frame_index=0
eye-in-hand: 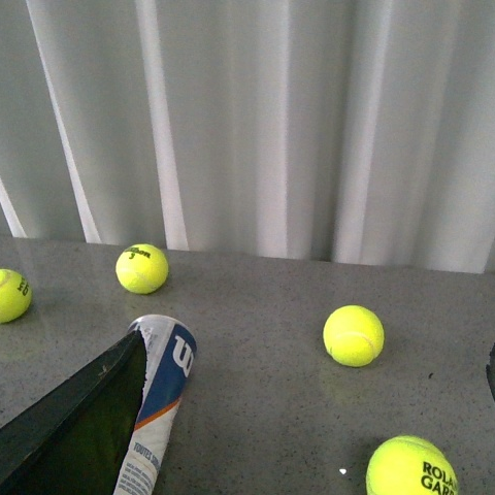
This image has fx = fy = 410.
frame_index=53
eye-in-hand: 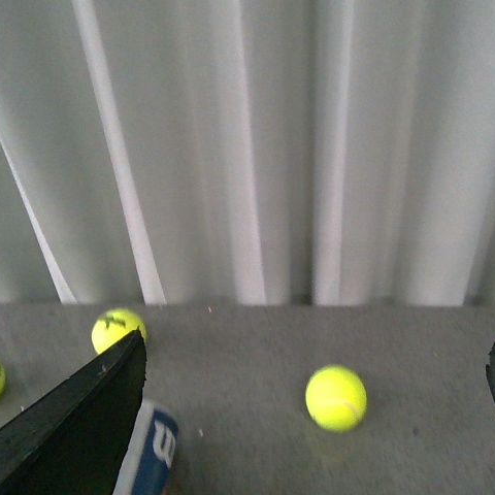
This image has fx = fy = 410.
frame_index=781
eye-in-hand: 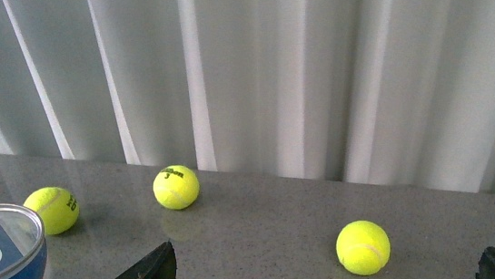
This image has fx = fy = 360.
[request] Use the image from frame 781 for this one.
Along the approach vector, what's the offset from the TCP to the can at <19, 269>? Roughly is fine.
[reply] 8 cm
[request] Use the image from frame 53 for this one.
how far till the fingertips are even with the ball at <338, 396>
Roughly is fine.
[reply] 23 cm
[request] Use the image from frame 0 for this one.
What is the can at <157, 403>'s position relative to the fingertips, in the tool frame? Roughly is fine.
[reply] 11 cm to the left, 22 cm down, 16 cm forward
